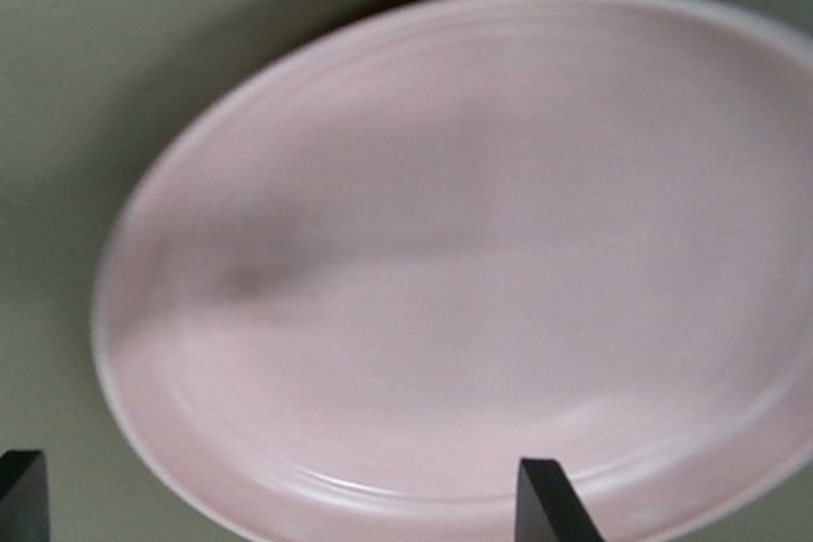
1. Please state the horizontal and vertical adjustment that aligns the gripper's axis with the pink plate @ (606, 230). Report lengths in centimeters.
8.1 centimeters right, 5.0 centimeters up
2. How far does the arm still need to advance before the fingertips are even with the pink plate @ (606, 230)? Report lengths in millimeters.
around 46 millimeters
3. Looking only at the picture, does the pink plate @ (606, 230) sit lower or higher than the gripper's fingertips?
higher
